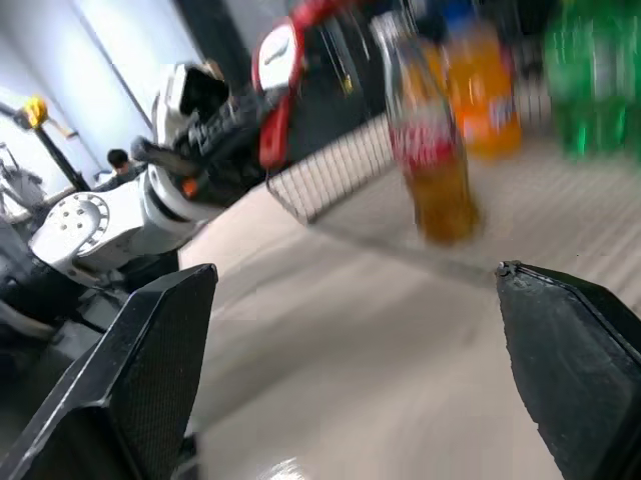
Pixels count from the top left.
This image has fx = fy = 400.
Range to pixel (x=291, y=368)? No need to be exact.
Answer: 29 cm.
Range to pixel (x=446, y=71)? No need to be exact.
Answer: 40 cm.
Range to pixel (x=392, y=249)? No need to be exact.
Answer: 38 cm.
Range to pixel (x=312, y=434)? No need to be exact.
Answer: 23 cm.
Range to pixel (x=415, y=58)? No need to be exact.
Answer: 29 cm.
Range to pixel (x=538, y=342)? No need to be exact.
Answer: 8 cm.
